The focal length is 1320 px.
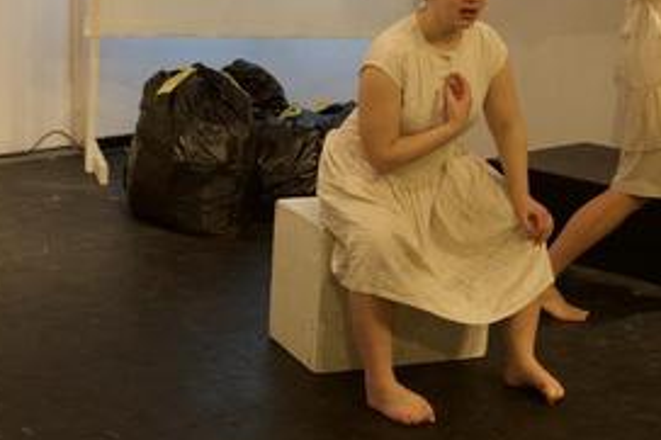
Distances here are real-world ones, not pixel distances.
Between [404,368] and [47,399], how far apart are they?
0.96 m

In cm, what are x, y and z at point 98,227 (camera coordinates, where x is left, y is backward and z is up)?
(84, -471, -3)

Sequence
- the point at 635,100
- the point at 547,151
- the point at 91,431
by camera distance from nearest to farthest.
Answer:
1. the point at 91,431
2. the point at 635,100
3. the point at 547,151

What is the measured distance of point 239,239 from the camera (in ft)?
15.4

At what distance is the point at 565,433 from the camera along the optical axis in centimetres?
321

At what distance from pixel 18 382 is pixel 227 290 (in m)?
0.96

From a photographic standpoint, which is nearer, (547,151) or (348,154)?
(348,154)

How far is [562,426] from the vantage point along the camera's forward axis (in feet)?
10.7

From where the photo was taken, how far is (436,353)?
363cm

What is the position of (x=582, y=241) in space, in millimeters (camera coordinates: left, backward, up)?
(-753, -4023, -63)

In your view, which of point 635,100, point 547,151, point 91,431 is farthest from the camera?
point 547,151

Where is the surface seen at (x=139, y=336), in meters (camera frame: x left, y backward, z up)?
(0.53, -3.67, -0.33)

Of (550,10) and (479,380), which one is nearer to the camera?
(479,380)

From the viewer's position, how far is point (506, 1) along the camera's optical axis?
572 centimetres

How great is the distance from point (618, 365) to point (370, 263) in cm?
89

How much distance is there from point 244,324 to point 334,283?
19.5 inches

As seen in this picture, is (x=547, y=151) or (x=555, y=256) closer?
(x=555, y=256)

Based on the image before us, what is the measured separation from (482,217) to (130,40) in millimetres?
3051

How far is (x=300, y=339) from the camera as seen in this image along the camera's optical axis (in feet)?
11.6

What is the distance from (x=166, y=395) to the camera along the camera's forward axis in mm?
3285

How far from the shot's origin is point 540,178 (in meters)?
4.59

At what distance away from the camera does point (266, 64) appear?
20.7 feet

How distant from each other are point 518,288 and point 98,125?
3139 millimetres
